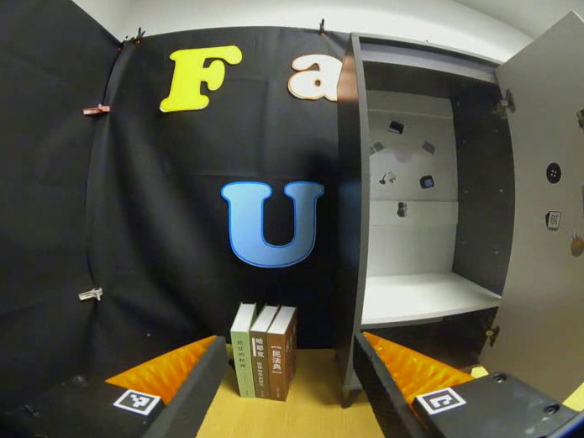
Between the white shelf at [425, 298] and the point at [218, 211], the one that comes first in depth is the white shelf at [425, 298].
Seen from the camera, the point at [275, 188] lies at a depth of 85.0cm.
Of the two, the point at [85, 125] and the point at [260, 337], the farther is the point at [85, 125].
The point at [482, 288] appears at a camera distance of 54.3cm.
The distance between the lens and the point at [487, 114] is 50.8cm.
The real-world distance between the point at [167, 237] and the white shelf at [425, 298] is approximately 75.9cm.
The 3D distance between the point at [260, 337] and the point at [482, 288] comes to 56.4cm.
